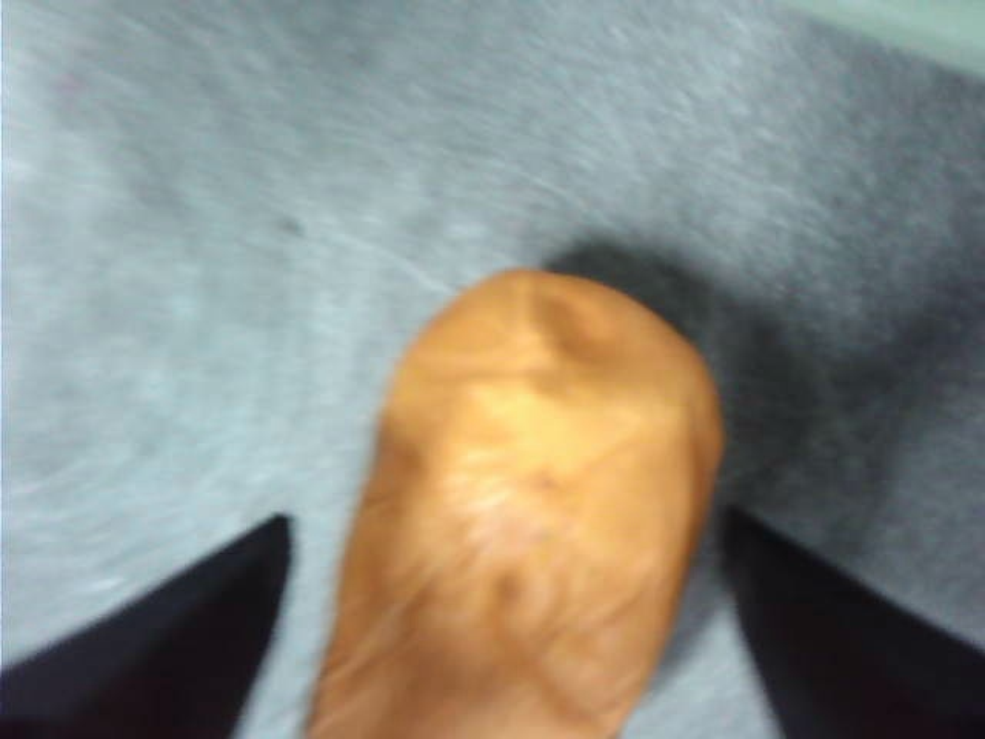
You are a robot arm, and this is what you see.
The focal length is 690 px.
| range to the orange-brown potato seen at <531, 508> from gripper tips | 3.8 cm. |
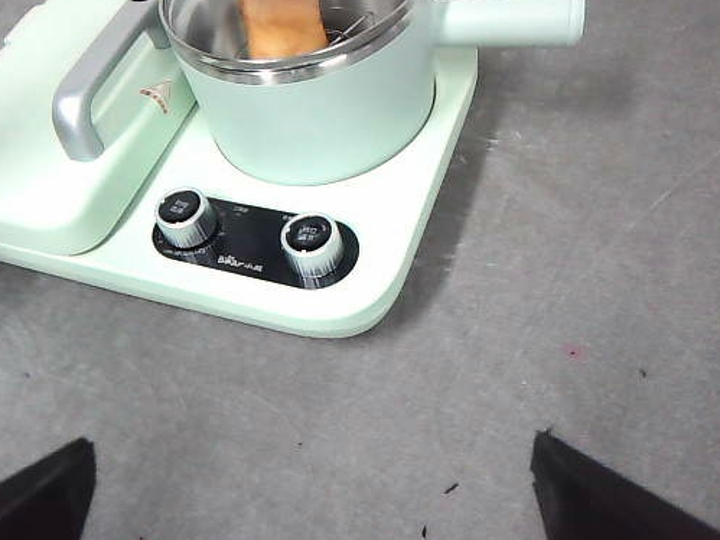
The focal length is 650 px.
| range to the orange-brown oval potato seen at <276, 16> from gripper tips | 31.3 cm. |
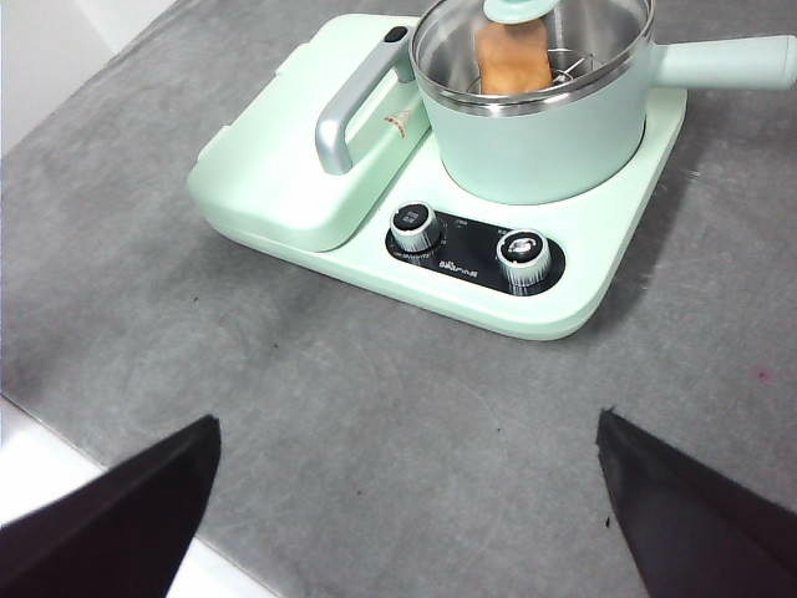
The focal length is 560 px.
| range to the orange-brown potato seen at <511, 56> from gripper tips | 31.5 cm. |
